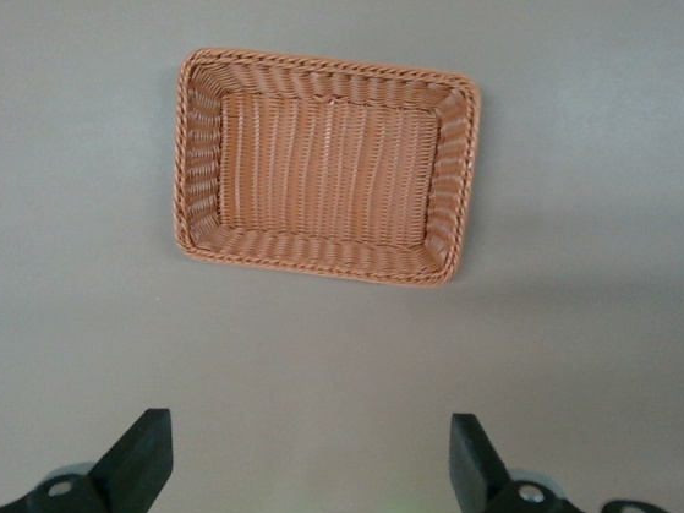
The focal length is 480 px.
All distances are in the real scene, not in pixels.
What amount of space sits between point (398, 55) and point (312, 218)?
8.90 inches

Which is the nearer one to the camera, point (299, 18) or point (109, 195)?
point (299, 18)

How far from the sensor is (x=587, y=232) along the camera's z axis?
0.606 meters

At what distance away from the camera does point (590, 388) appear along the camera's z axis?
0.643m

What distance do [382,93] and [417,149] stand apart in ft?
0.268

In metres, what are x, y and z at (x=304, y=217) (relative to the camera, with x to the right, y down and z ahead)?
(-0.049, -0.051, 0.618)

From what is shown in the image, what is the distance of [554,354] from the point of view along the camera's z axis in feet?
2.090

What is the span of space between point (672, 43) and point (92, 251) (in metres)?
0.777

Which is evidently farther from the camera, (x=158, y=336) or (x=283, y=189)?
(x=158, y=336)

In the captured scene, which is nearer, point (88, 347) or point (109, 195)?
point (109, 195)

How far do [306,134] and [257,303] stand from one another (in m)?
0.233

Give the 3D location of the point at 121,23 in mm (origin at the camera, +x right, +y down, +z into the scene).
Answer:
(-274, -289, 587)

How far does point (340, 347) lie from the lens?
0.651 m

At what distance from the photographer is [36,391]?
68.6 cm

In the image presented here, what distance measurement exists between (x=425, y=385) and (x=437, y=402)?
1.22 inches

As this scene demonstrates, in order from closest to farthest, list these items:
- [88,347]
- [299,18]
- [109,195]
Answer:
[299,18]
[109,195]
[88,347]

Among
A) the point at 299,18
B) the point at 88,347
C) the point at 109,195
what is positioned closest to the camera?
the point at 299,18

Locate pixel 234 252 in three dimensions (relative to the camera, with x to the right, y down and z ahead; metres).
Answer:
(-0.132, -0.004, 0.582)

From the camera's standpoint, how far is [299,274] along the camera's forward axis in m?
0.635

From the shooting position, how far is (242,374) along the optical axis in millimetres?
665

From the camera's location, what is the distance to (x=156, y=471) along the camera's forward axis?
138 mm

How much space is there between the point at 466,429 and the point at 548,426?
0.607 meters

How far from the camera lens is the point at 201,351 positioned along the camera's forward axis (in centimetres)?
66.2
